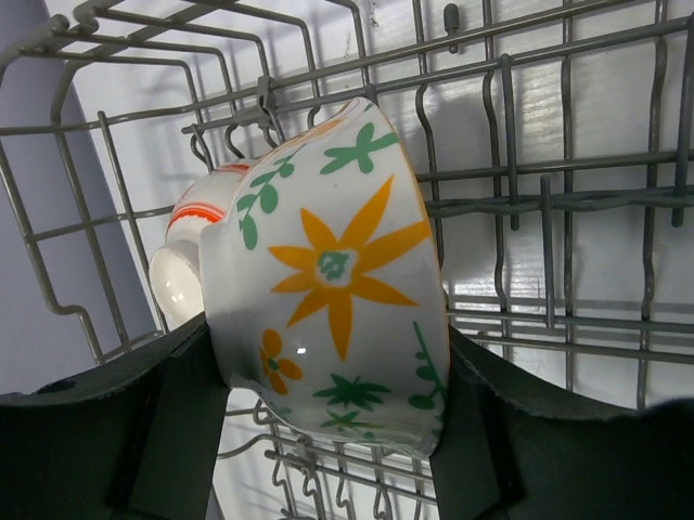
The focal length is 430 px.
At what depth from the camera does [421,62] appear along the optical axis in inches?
7.53

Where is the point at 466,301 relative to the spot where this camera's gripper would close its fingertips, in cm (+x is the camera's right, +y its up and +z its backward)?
(6.8, -0.2, -6.9)

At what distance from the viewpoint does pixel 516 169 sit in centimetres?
18.4

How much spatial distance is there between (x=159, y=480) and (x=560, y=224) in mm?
177

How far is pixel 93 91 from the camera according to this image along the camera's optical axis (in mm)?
307

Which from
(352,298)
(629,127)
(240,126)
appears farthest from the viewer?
(240,126)

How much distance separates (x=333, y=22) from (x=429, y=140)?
7.6 cm

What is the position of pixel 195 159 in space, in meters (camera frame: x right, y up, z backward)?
(-0.099, 0.068, -0.280)

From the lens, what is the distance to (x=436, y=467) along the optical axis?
0.114m

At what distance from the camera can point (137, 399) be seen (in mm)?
76

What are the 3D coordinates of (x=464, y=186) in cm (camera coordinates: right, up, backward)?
(5.6, 3.6, -20.0)

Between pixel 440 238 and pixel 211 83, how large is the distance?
0.165 meters

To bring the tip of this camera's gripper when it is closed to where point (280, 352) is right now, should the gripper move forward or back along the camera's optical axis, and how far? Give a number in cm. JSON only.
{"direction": "back", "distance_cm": 4.8}

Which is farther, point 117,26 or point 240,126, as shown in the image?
point 117,26

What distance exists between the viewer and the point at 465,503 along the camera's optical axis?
0.287ft

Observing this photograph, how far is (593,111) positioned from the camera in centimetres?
16.7

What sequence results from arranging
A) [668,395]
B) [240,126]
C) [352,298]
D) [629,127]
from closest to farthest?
1. [352,298]
2. [629,127]
3. [668,395]
4. [240,126]

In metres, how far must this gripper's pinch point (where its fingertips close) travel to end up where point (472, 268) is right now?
0.094

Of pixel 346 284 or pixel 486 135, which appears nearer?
pixel 346 284

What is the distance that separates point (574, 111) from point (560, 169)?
2.3 centimetres

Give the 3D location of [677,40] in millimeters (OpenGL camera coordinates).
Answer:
(118, 79, -149)

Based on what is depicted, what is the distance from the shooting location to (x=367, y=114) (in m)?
0.104

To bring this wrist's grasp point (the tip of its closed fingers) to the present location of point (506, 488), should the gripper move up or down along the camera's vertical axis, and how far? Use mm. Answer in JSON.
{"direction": "down", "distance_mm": 18}

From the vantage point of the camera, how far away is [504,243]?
0.654 feet

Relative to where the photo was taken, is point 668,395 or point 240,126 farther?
point 240,126

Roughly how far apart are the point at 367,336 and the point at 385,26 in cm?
16.2

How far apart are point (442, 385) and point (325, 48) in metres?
0.182
